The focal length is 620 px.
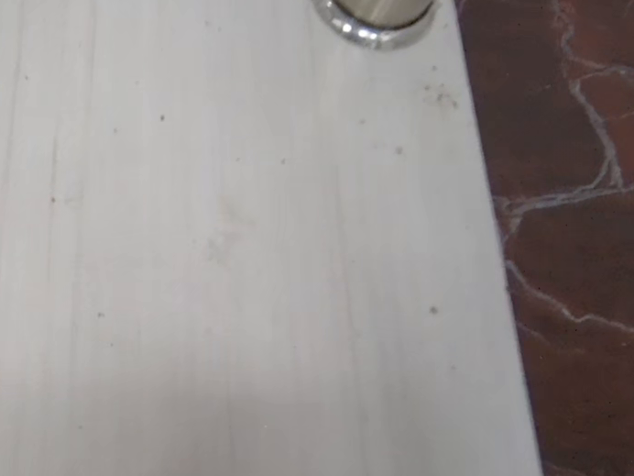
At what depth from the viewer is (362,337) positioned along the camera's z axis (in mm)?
190

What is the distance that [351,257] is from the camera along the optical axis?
193 millimetres

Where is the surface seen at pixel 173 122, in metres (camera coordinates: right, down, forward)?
(-0.035, -0.027, 0.156)

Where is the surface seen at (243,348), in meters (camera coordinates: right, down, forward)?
(-0.017, 0.025, 0.152)

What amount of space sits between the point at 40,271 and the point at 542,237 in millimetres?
176

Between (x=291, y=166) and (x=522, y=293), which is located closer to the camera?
(x=291, y=166)

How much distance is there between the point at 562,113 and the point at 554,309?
0.07 meters

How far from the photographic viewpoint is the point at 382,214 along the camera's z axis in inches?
8.16

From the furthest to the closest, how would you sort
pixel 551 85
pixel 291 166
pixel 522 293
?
pixel 551 85
pixel 522 293
pixel 291 166

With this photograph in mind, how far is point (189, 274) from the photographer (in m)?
0.14

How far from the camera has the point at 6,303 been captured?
122mm

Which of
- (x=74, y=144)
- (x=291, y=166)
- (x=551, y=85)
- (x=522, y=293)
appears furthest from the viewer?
(x=551, y=85)

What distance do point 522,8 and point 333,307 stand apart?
0.532ft

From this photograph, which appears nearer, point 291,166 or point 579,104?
point 291,166

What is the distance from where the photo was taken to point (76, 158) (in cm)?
14.1

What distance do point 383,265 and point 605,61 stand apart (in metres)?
0.14

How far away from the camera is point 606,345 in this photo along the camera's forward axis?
0.789 feet

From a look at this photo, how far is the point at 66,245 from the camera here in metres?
0.13

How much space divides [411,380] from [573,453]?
0.06m

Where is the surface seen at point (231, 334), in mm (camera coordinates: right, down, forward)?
(-20, 21, 149)

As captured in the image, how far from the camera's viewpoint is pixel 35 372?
0.12m

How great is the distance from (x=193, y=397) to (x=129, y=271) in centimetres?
3.0

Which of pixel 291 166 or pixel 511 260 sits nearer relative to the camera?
pixel 291 166
